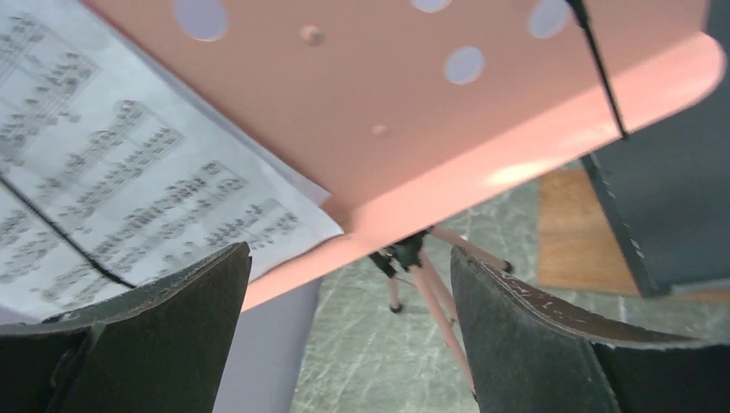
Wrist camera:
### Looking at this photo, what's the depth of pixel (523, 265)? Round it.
0.61 m

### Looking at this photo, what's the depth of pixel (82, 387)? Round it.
0.06 m

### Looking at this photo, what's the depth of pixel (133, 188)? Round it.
0.19 m

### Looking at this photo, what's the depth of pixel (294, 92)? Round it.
0.18 m

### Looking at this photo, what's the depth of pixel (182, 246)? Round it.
0.23 m

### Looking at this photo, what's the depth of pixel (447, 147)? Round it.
0.22 m

